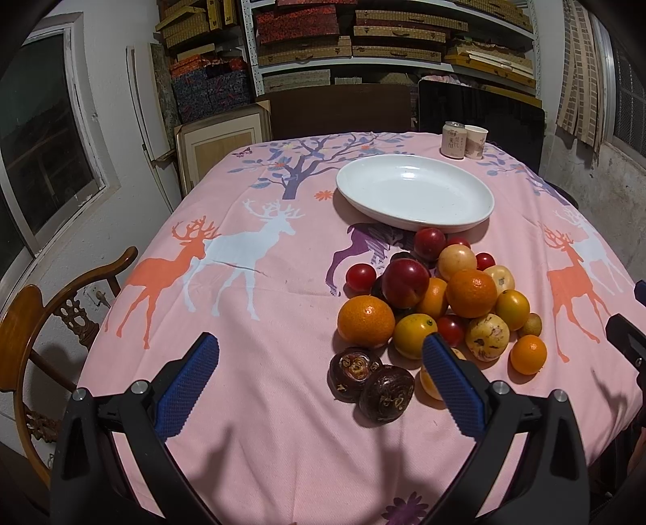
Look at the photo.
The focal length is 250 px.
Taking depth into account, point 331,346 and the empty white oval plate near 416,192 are thirty centimetres apart.
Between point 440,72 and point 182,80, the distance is one hundred sixty-five centimetres.
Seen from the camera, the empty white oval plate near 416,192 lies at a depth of thirty-eight centimetres.
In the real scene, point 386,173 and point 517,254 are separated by twenty-eight centimetres, point to point.
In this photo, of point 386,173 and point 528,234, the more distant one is point 386,173.
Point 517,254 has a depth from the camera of twenty-six centimetres.
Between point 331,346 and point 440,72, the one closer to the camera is point 331,346.
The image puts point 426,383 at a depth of fifteen centimetres.
